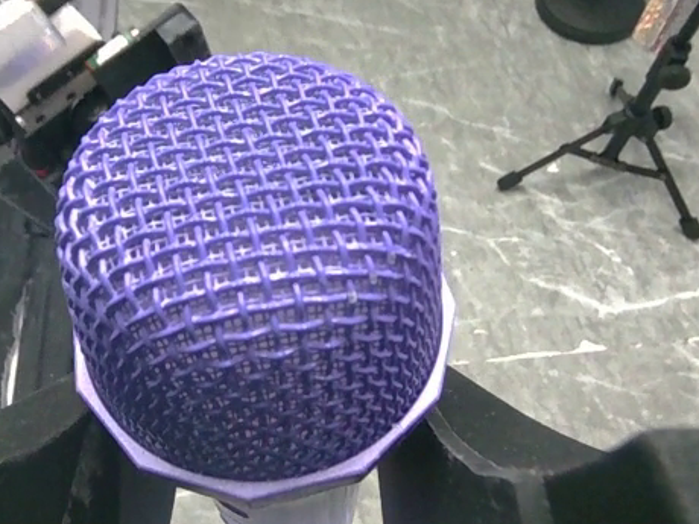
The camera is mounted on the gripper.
<question>is point (x=67, y=40) further away than 10 cm from cam
Answer yes or no.</question>
<answer>yes</answer>
<question>is point (x=502, y=227) further away than 39 cm from cam
Answer yes or no.</question>
<answer>yes</answer>
<question>is point (x=31, y=412) further away than 10 cm from cam
Answer yes or no.</question>
<answer>no</answer>
<question>is point (x=429, y=418) further away than 4.6 cm from cam
Answer yes or no.</question>
<answer>yes</answer>
<question>is point (x=58, y=347) further away than 27 cm from cam
Answer yes or no.</question>
<answer>yes</answer>
<question>is point (x=157, y=444) further away than 20 cm from cam
Answer yes or no.</question>
<answer>no</answer>
<question>What's the as-the-crow-flies distance from point (x=31, y=412) to point (x=429, y=418)? Use a full sentence.</question>
<answer>Point (x=429, y=418) lies at a distance from point (x=31, y=412) of about 5.2 cm.</answer>
